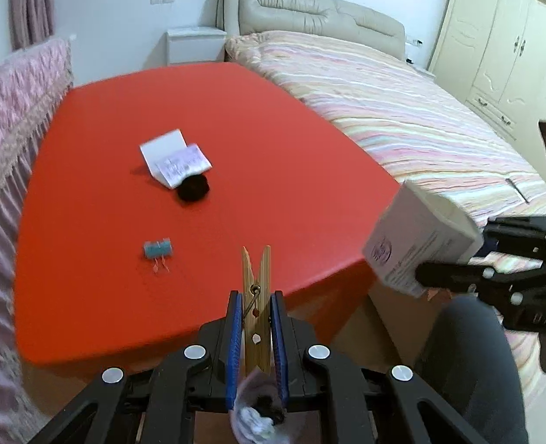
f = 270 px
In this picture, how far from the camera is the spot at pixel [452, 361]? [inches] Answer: ~11.0 inches.
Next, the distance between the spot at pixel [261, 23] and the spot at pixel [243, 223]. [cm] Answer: ~172.8 centimetres.
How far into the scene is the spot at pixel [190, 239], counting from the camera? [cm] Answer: ~25.5 centimetres.
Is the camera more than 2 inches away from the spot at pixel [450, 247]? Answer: Yes.
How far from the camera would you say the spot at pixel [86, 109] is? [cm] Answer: ~43.5 centimetres.
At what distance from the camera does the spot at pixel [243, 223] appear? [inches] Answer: ~11.0 inches.
